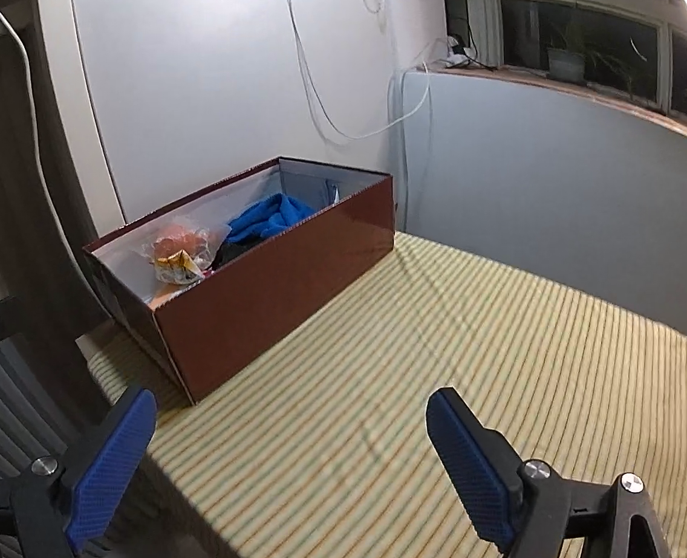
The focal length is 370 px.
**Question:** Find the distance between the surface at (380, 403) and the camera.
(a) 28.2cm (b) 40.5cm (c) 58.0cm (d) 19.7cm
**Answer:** a

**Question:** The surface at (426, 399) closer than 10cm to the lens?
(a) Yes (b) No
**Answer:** b

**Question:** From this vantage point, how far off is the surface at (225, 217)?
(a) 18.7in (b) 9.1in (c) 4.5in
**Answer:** a

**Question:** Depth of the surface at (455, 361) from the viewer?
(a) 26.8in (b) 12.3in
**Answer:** b

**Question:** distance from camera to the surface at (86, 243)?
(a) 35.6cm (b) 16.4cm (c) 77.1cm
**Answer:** a

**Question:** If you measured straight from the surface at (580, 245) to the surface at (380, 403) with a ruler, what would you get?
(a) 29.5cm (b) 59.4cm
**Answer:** b

